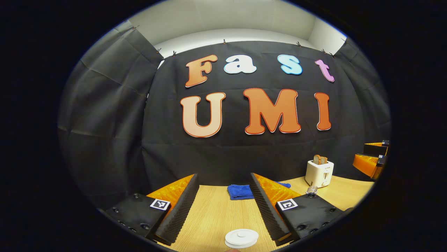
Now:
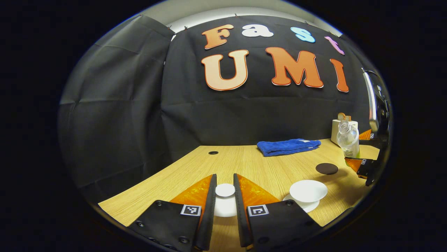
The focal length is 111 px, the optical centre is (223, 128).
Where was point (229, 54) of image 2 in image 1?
[207, 96]
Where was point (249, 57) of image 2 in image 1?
[225, 101]
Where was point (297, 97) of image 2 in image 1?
[269, 145]
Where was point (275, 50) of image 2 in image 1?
[254, 92]
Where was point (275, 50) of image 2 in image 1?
[253, 92]
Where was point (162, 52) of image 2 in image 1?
[146, 83]
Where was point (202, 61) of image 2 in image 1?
[181, 101]
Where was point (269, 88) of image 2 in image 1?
[242, 136]
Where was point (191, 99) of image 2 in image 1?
[169, 140]
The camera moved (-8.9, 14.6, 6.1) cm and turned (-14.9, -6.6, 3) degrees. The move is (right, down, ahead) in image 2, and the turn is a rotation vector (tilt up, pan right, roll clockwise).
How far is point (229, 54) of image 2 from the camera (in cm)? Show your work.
In image 1: (207, 96)
Lens distortion: too large to triangulate
Depth by eye ≈ 61.9 cm
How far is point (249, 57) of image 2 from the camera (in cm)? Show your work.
In image 1: (225, 101)
Lens distortion: too large to triangulate
Depth by eye ≈ 59.1 cm
